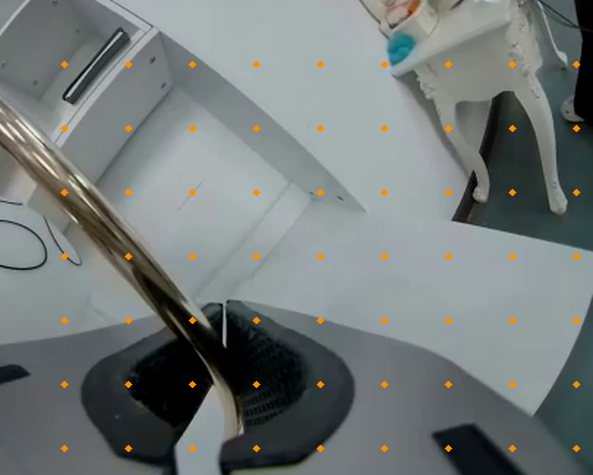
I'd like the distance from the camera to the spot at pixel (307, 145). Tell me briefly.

Approximately 36.5 centimeters.

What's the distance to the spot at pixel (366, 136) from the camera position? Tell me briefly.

The camera is 69.4 centimeters from the spot at pixel (366, 136).

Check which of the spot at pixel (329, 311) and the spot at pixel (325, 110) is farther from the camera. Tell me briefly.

The spot at pixel (325, 110) sits farther back.

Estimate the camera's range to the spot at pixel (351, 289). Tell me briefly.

Depth: 38.9 centimeters.

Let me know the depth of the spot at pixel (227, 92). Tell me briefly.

Maybe 32.5 centimeters.

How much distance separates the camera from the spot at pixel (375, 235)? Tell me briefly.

Depth: 41.8 centimeters.

